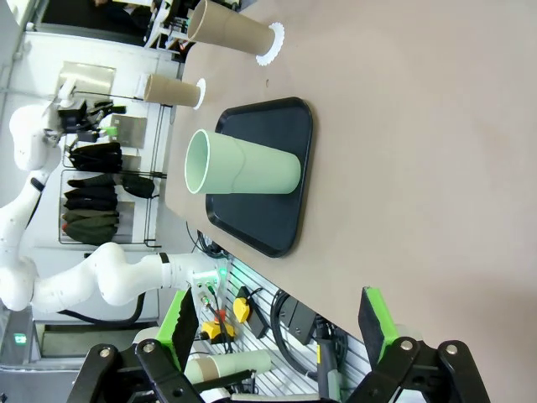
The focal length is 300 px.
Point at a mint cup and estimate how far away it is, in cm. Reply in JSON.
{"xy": [243, 173], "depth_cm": 40.0}
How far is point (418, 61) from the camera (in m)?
0.297
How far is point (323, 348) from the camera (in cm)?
54.3
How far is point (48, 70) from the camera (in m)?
2.959
